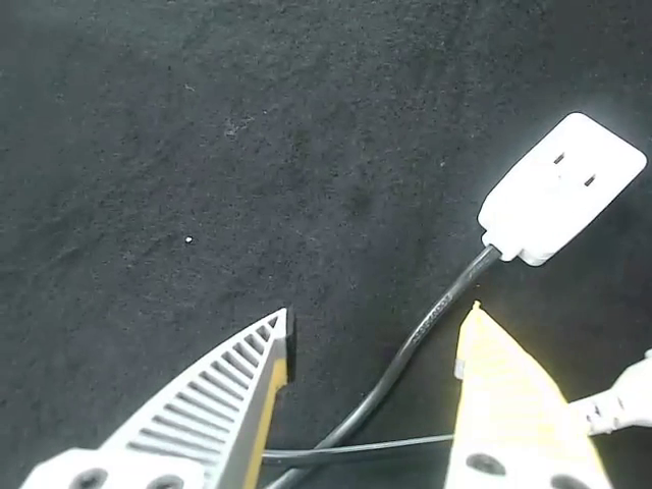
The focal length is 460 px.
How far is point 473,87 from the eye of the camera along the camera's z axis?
0.621ft

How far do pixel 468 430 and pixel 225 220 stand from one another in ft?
0.402

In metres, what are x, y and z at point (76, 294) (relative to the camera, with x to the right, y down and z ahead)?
(-0.091, 0.022, 0.178)

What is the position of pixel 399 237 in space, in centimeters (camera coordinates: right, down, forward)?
(3.1, 0.0, 17.1)

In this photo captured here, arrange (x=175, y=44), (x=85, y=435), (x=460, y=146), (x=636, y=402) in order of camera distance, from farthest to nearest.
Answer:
(x=175, y=44), (x=460, y=146), (x=85, y=435), (x=636, y=402)

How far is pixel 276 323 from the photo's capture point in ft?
0.385

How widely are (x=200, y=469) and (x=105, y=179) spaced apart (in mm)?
151

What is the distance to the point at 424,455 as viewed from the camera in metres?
0.147

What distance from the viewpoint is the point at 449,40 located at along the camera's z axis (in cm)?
19.8

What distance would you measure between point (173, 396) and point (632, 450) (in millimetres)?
138

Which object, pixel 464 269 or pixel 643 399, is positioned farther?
pixel 464 269

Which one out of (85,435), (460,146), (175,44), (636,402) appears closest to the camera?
(636,402)

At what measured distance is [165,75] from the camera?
20.9cm

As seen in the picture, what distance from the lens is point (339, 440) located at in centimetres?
14.9

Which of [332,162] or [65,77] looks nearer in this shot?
[332,162]

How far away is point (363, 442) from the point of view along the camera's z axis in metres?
0.150

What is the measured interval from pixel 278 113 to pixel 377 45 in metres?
0.053

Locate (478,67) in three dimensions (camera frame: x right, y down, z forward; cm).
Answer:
(6.7, -7.0, 19.2)

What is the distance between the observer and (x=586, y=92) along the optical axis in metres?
0.183

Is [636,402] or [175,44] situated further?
[175,44]

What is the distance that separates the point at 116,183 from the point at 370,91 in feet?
0.368

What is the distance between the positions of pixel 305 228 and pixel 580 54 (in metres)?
0.133

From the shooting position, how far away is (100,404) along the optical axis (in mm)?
163
